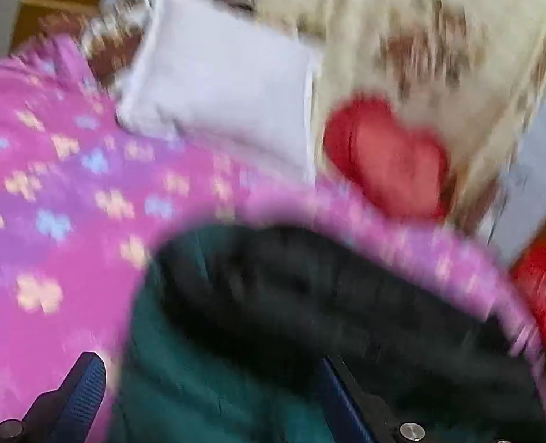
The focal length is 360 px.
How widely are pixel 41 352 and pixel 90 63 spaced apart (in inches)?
27.64

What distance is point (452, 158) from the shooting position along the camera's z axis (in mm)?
1038

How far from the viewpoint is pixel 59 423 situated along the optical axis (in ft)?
0.207

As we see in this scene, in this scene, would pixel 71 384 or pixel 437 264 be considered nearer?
pixel 71 384

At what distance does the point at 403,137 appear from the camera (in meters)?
0.979

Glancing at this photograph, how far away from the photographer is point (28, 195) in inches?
12.28

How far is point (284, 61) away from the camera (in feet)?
2.430

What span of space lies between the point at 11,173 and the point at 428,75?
101.9 centimetres

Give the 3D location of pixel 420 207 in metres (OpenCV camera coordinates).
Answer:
(0.423, -0.052, 0.960)

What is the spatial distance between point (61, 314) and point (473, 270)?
38.04 inches

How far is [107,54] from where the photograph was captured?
26.68 inches

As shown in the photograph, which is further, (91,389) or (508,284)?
(508,284)

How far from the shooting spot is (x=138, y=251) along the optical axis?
328mm

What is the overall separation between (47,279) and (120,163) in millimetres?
237

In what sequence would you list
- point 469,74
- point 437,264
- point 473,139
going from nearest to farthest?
point 437,264 < point 469,74 < point 473,139

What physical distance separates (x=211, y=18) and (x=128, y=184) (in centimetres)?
48.0

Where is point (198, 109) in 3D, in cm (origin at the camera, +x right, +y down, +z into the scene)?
(-12.7, -20.6, 61.2)

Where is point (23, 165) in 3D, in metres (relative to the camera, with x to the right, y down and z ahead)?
(-0.291, -0.078, 0.345)

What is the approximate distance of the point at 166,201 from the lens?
1.387 ft

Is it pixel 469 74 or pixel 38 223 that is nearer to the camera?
pixel 38 223

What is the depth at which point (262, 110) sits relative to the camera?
680mm

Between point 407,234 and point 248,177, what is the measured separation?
0.484 meters

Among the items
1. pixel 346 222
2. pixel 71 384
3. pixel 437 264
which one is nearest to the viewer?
pixel 71 384
